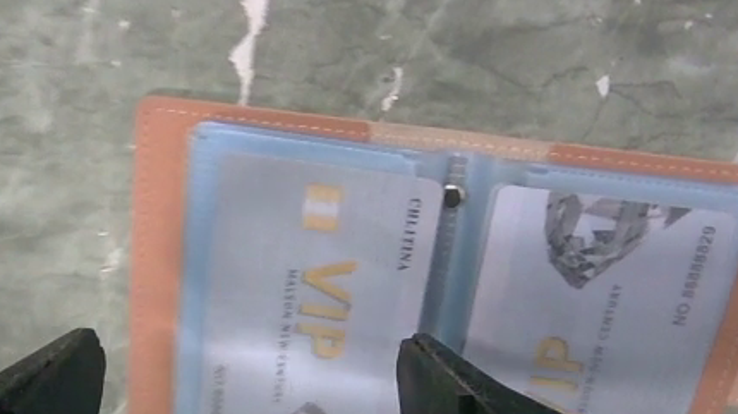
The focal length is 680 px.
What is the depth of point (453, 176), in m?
0.160
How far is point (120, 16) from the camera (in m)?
0.165
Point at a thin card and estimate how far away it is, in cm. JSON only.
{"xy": [599, 306], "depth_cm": 16.3}
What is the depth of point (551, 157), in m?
0.162
